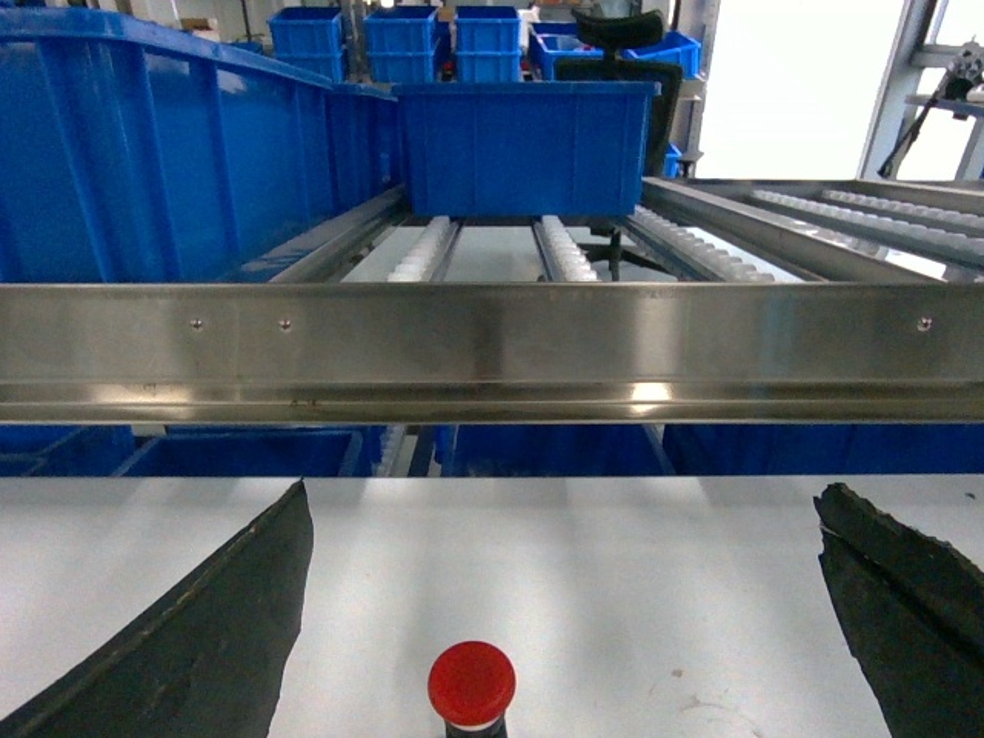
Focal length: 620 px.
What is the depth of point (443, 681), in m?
0.27
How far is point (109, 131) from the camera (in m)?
0.35
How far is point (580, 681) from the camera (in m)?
0.34
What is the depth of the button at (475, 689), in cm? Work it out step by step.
Actual span ≈ 3.7 cm
Endpoints: (428, 689), (515, 689)
Span in the image = 515 - 428 = 87 px
Distance = focal length * actual span / span in the image = 620 * 3.7 / 87 = 26.4 cm
